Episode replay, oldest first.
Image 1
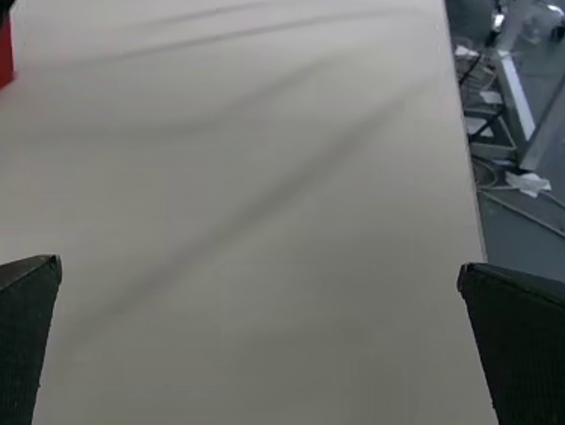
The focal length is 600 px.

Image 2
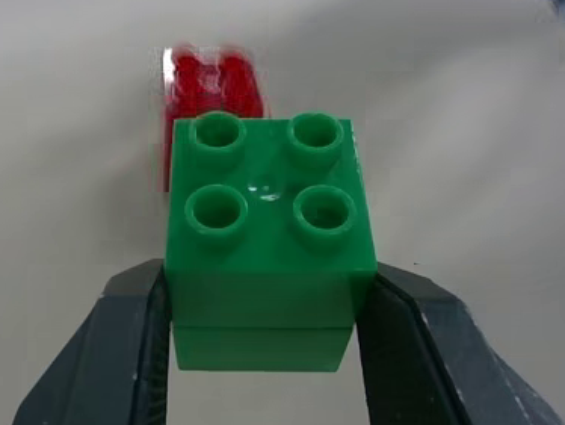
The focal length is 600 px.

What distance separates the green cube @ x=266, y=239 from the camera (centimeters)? Around 9.4 cm
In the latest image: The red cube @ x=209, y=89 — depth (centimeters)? Around 21.2 cm
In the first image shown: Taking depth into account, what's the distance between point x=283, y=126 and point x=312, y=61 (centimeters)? Around 6.4 cm
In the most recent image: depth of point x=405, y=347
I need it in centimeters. Around 7.8 cm
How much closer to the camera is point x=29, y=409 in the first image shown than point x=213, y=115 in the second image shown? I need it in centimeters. 2.2 cm
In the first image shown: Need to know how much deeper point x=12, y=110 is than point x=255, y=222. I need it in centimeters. Around 3.2 cm
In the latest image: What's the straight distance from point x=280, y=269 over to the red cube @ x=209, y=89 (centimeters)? Around 13.4 cm
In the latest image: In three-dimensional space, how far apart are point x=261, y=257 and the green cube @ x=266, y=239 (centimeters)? Around 0.3 cm
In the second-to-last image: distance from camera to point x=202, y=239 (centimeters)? Around 17.6 cm
